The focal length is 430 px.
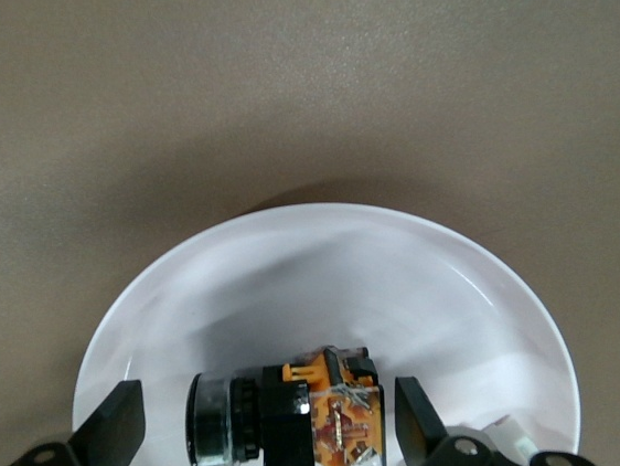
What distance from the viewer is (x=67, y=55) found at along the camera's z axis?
140 mm

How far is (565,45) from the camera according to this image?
0.473 feet

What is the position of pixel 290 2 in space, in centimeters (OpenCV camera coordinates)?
(-0.6, -7.5, 13.8)

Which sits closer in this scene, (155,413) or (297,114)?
(297,114)

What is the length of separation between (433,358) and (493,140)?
0.084m

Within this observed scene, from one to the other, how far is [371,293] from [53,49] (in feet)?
0.456

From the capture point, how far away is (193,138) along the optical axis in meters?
0.148

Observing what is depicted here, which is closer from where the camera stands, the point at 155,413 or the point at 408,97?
the point at 408,97

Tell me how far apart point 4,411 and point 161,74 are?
15.1 centimetres

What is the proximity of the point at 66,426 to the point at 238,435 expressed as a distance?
0.085 metres

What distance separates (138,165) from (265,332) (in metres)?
0.078

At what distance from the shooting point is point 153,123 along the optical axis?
14.6 cm

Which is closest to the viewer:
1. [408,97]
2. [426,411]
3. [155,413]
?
[426,411]

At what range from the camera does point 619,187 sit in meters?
0.157

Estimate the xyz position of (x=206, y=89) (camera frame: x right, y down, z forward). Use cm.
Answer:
(-3.5, -4.9, 14.4)

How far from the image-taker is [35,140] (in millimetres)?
146

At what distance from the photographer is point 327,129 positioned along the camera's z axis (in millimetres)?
148

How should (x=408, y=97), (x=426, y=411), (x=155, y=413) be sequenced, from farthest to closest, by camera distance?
1. (x=155, y=413)
2. (x=408, y=97)
3. (x=426, y=411)

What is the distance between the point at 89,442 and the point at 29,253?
0.080 m

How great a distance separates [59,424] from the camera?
17.4 centimetres

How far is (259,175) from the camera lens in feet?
0.498

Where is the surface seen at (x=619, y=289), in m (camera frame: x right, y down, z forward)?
(0.119, 0.022, 0.166)

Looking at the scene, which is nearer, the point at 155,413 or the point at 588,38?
the point at 588,38
